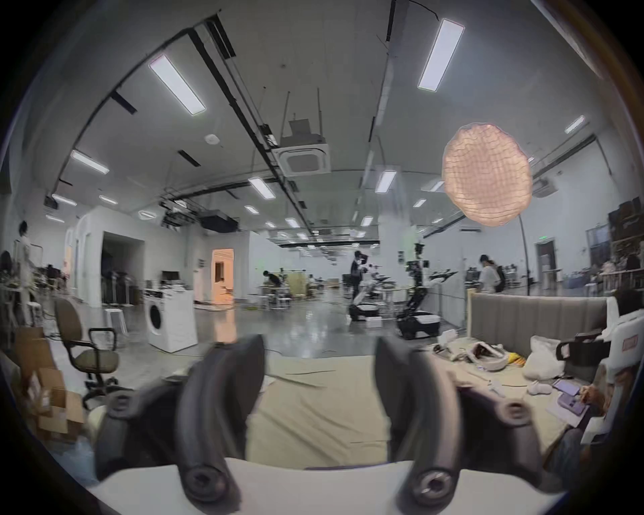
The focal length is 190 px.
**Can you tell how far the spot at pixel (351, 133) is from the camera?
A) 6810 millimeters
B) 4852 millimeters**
B) 4852 millimeters

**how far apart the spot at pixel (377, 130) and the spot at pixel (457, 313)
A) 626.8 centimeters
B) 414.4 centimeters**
B) 414.4 centimeters

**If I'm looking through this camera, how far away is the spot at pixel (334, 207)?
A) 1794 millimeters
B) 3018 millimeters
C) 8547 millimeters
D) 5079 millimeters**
C) 8547 millimeters

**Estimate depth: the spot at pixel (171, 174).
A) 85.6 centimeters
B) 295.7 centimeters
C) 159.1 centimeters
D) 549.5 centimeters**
D) 549.5 centimeters

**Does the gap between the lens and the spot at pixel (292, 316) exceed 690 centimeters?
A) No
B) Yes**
A) No

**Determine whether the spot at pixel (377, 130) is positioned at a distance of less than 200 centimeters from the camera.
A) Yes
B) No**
B) No

